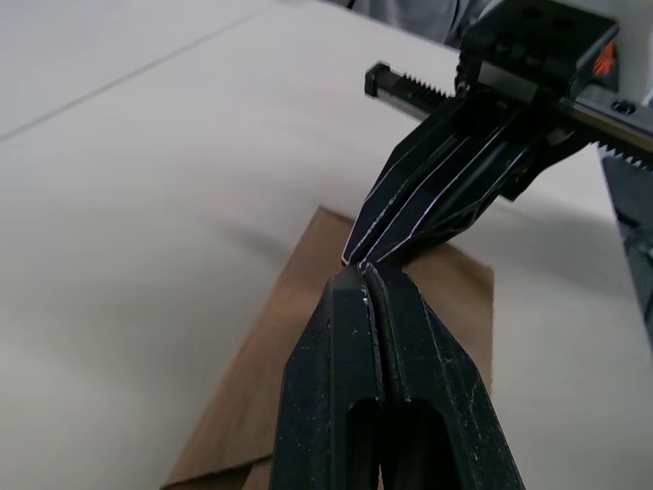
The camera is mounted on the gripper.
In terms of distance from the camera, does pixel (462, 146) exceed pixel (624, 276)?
Nope
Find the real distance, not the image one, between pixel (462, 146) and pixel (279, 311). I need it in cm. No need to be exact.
7
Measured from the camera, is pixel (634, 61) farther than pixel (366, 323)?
Yep
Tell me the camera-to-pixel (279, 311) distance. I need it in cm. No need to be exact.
11
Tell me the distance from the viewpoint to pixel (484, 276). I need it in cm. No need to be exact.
13
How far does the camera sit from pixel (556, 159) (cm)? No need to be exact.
14
